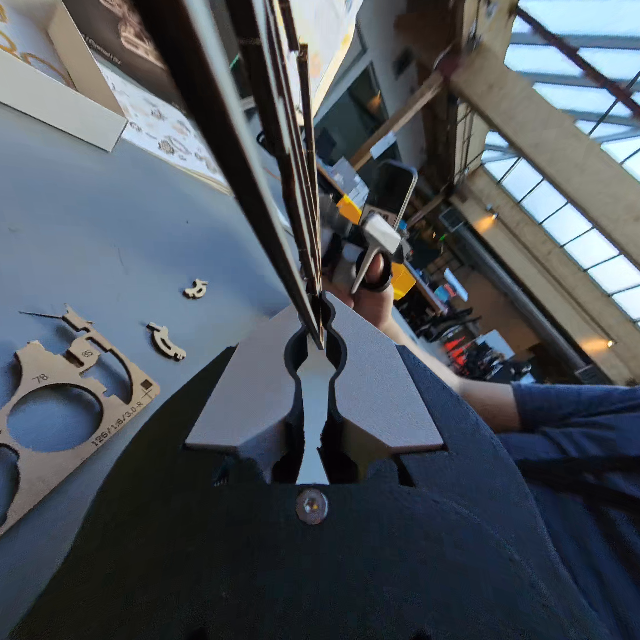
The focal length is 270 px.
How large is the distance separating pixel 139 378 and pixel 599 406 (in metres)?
0.499

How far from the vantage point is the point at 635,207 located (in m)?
3.283

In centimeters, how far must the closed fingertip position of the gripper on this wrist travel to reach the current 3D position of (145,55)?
43.3

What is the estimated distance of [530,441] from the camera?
1.093 feet

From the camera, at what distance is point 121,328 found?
146mm

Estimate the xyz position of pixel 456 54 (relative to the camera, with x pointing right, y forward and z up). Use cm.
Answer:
(202.8, 398.0, 394.0)

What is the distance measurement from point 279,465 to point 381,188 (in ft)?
0.941

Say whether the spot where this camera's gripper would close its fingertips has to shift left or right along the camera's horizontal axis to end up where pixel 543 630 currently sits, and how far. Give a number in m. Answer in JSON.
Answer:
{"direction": "right", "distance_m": 0.032}

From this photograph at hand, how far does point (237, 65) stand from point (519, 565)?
0.668 metres

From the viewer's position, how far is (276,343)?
97 mm

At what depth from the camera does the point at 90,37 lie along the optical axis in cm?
30.5

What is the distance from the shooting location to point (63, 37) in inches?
9.76

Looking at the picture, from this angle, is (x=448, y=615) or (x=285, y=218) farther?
(x=285, y=218)

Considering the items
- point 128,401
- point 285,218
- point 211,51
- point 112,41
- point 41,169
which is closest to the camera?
point 211,51

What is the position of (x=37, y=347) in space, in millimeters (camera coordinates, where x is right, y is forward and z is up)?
(-113, 107, -11)

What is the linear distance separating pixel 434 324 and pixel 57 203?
2.356 metres

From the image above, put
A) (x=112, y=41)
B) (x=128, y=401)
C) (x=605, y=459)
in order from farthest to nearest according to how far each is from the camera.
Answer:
(x=112, y=41)
(x=605, y=459)
(x=128, y=401)

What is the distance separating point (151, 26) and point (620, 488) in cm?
42.2

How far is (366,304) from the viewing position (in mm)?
290

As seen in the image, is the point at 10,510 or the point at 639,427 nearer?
the point at 10,510

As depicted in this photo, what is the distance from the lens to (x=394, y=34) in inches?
176.41

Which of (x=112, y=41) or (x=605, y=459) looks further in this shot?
(x=112, y=41)

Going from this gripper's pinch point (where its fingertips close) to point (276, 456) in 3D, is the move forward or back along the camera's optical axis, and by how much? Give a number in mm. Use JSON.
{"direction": "back", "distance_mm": 80}

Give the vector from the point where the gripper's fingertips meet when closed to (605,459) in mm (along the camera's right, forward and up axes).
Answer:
(290, 119, -156)

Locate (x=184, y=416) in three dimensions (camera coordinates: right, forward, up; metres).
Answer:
(-0.036, 0.072, -0.026)

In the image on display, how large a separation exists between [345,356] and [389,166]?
27.3 cm

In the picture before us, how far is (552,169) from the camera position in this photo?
3.600 m
